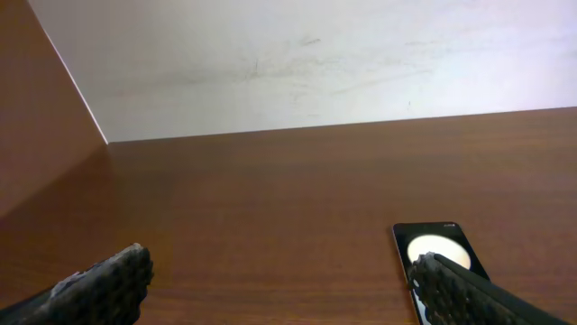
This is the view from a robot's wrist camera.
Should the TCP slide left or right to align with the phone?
right

